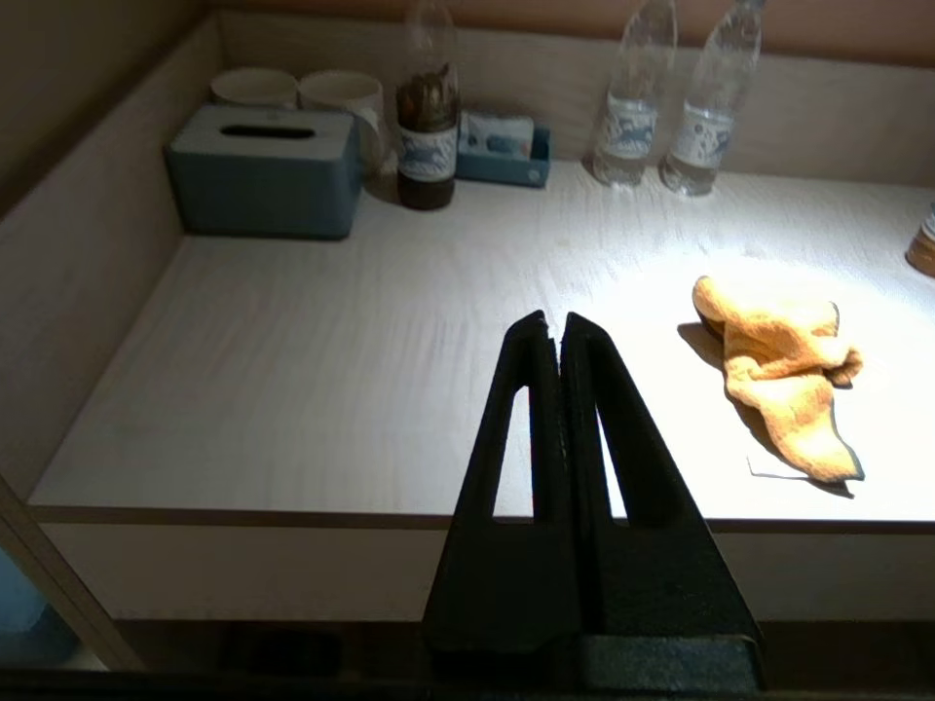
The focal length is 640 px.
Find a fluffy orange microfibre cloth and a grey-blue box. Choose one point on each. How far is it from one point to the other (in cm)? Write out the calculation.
Fluffy orange microfibre cloth: pixel (788, 353), depth ≈ 51.0 cm
Grey-blue box: pixel (264, 164), depth ≈ 57.6 cm
Gap across the image ≈ 48.0 cm
Depth gap = 57.6 − 51.0 = 6.6 cm
Distance = √(gap across the image² + depth gap²) = √(48.0² + 6.6²) = 48.5 cm
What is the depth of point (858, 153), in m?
0.825
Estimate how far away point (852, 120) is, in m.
0.792
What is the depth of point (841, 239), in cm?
73.7
